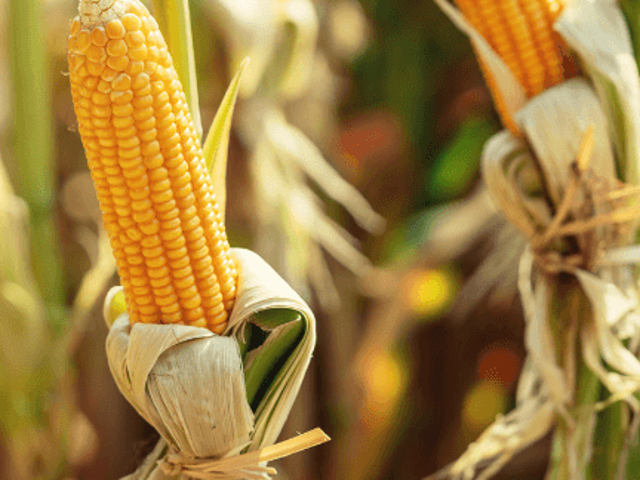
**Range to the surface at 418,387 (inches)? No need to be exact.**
That's 45 inches.

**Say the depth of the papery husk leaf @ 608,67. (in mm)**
I'd estimate 623 millimetres.

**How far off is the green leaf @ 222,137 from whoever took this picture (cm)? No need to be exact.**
Roughly 59 centimetres.

